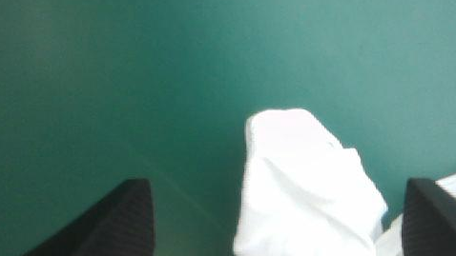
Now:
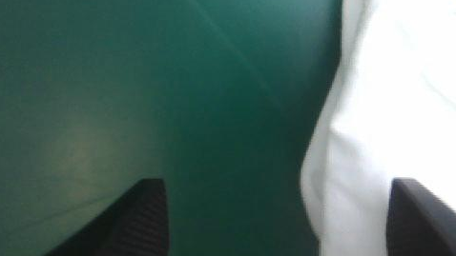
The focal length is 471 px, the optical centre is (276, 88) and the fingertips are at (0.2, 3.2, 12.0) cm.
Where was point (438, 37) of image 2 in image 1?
[314, 165]
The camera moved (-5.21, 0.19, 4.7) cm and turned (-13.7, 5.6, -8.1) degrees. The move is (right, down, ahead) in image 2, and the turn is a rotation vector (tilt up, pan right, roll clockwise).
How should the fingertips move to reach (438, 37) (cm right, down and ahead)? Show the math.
Match in image 1: (314, 165)
Lens distortion: small
Without the rotation = (314, 165) rotated by (13.7, -5.6, 8.1) degrees = (265, 53)
Parallax in x = 265 - 438 = -173 px
Pixels from centre = 265 - 276 = -11 px
Depth = (focal length · move right - pixels from centre · move ahead) / parallax = (471 · (-5.21) - (-11) · 4.7) / (-173) = (-2453.91 - (-51.7)) / (-173) = -2402.21 / (-173) = 13.9 cm
Right of the camera = (x - centre x) · depth / focal length = (438 - 276) · 13.9 / 471 = 4.8 cm
Down from the camera = (y - centre y) · depth / focal length = (37 - 88) · 13.9 / 471 = -1.5 cm
Offset = (right, down, depth) - fingertips = (4.8, -1.5, 13.9) - (0.2, 3.2, 12.0) = (4.6, -4.7, 1.9) cm
Between the fingers? no
